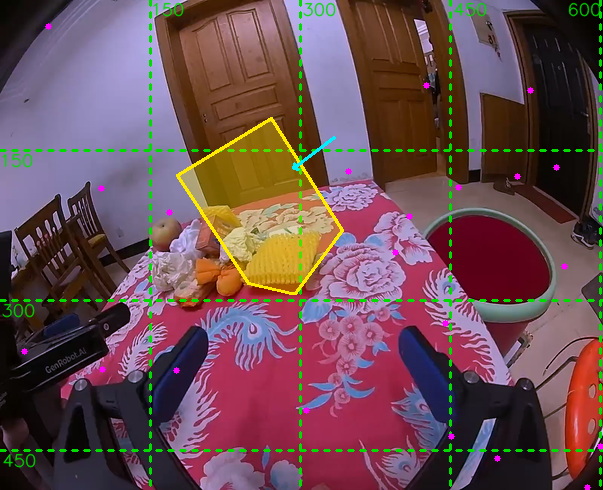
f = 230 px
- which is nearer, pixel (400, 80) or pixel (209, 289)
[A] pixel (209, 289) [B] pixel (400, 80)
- [A]
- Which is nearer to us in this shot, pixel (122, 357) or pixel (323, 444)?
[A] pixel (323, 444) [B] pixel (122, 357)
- [A]
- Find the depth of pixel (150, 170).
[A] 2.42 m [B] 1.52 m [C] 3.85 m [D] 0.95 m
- [B]
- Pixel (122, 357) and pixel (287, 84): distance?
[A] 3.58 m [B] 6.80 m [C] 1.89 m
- [C]
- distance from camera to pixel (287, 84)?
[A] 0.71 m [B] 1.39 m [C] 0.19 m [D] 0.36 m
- [B]
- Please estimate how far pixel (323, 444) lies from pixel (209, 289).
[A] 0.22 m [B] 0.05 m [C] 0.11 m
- [A]
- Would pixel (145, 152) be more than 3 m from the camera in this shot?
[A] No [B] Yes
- [A]
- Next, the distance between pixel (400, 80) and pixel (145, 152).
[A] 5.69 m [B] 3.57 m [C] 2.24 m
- [C]
